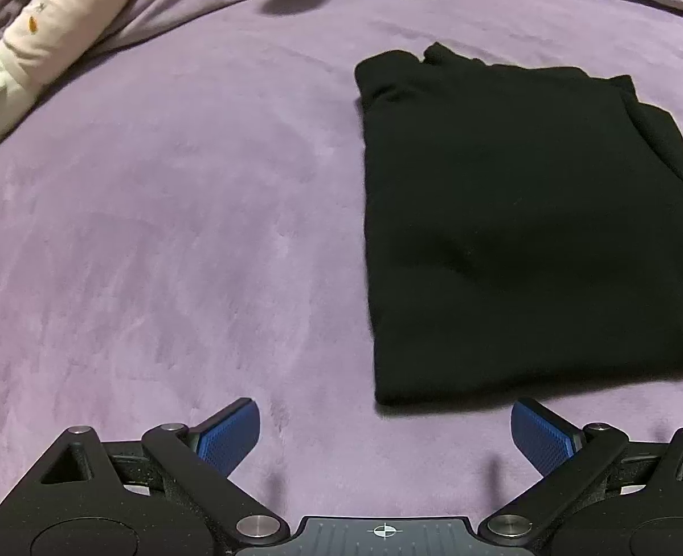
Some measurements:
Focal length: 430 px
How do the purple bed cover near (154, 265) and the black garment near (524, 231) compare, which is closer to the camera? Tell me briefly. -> I'd say the black garment.
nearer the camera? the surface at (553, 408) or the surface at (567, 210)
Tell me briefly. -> Closer: the surface at (553, 408)
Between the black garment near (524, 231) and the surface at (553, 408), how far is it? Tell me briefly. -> Approximately 94 millimeters.
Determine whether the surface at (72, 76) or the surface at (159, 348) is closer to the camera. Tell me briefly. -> I'd say the surface at (159, 348).
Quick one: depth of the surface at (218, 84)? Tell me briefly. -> Roughly 389 millimeters.
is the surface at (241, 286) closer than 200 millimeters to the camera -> No
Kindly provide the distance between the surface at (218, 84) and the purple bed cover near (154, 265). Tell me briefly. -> approx 221 millimeters
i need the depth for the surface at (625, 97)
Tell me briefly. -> Its depth is about 268 millimeters.
